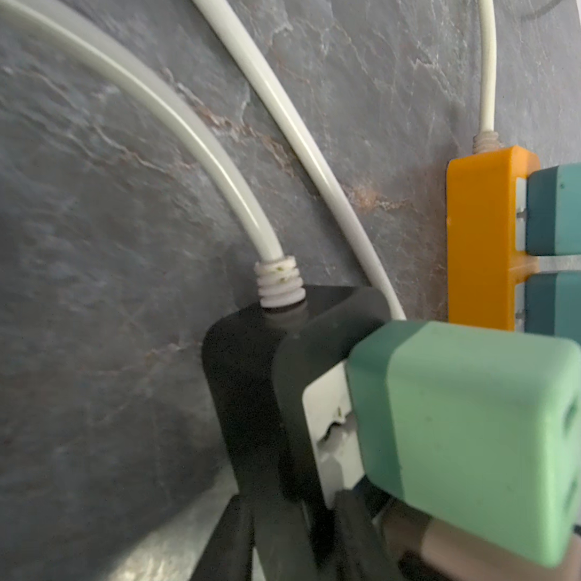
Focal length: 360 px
If you flipped this picture across its vertical axis, on which side of the mint green plug at (471,432) would the black power strip at (248,355) be: right or left?
Answer:
right
Reading the objects left to right like words in a sentence, does the pale pink plug at (487,572) come before or after the black power strip at (248,355)?
Answer:
after
Judging sizes from this photo as if everything were the same distance away, would you underestimate or overestimate the size of the orange strip at (480,238) relative to the black power strip at (248,355)?
Answer:
underestimate
With equal real widths, which would appear narrower in the image: the pale pink plug at (487,572) or the orange strip at (480,238)?
Answer:
the orange strip
